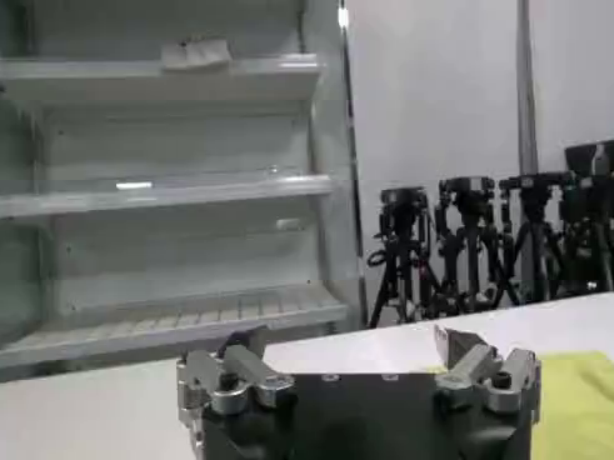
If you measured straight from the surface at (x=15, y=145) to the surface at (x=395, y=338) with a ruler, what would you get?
About 1312 millimetres.
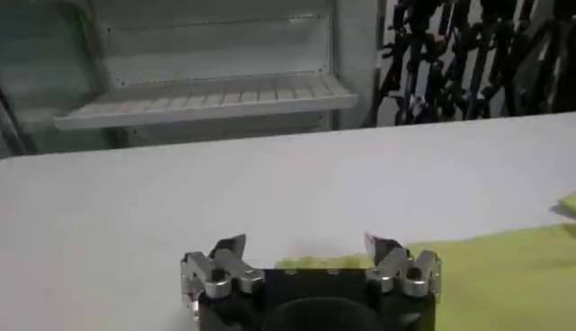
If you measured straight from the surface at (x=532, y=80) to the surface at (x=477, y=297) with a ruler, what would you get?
About 1382 millimetres.
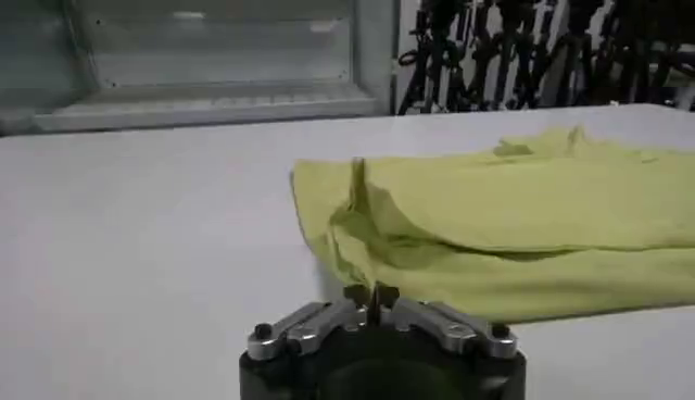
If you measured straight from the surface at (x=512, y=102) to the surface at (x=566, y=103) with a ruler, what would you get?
About 192 millimetres.
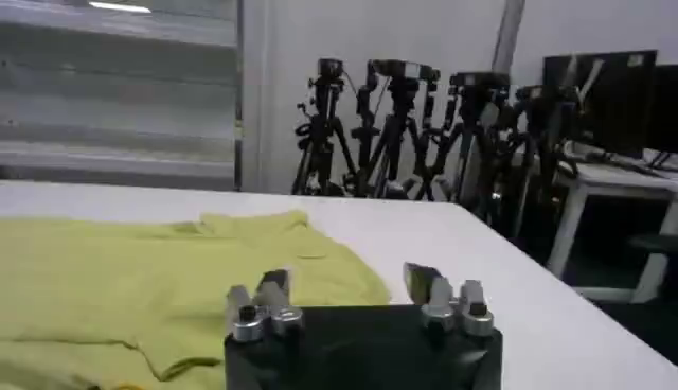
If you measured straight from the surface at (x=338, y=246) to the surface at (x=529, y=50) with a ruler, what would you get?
About 1698 millimetres.
